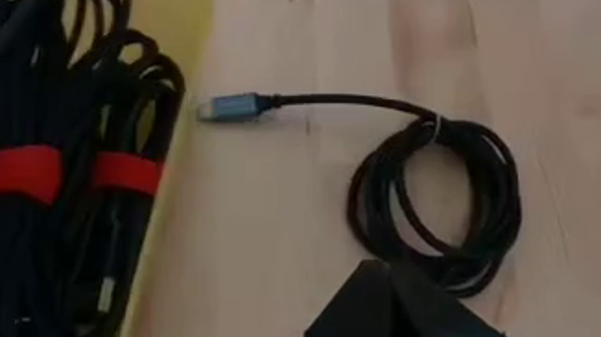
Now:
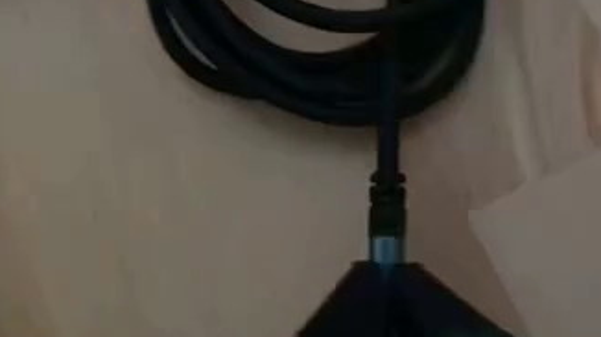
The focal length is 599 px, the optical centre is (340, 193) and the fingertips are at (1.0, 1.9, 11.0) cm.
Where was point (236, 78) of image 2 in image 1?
[385, 253]
